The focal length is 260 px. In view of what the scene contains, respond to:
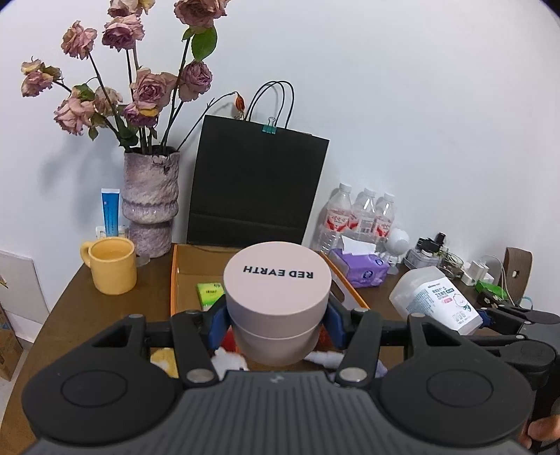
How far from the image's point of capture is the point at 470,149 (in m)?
0.691

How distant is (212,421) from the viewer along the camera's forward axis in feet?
0.140

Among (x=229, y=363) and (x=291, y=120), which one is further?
(x=291, y=120)

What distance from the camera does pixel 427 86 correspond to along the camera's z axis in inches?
22.79

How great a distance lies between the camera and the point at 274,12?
0.449m

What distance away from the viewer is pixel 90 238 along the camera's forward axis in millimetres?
609

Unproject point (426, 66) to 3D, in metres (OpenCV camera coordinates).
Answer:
(0.433, -0.492, 0.550)

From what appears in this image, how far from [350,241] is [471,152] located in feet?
1.913

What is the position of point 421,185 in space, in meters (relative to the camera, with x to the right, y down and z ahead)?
(0.447, -0.156, 0.717)

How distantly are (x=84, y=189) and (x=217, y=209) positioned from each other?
15.70 inches

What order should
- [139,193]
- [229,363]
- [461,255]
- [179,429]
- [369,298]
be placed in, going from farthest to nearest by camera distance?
[461,255]
[369,298]
[139,193]
[229,363]
[179,429]

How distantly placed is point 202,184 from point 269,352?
431 mm

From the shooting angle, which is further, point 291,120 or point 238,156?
point 291,120

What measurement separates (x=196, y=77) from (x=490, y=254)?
1323 millimetres

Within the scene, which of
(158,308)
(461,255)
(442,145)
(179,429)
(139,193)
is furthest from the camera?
(461,255)

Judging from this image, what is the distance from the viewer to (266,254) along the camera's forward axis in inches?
5.35

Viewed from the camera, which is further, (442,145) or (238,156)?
(442,145)

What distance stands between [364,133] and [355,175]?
118 millimetres

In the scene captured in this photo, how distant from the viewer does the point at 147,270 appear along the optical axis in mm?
510

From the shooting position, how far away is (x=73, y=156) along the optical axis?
0.507 m

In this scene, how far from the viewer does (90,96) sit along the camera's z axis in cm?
33.9

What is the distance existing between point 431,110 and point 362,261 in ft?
1.651

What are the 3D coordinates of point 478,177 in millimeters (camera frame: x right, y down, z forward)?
(752, -216, 746)
